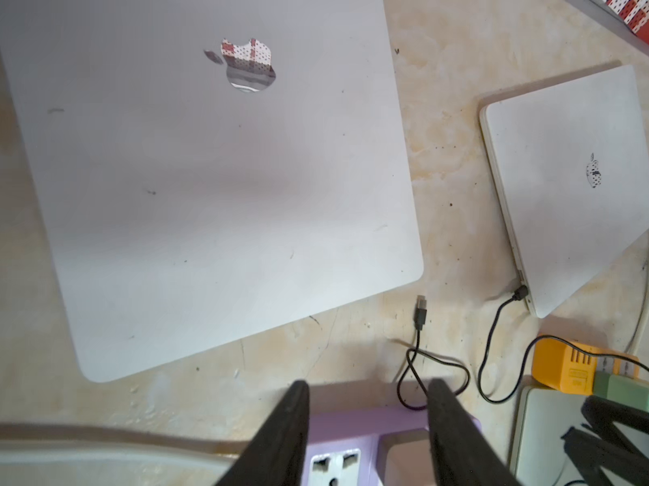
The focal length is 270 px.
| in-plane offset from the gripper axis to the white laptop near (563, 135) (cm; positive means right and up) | (22, 5) |
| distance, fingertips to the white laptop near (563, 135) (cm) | 34 |
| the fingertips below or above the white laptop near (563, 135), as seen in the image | below |
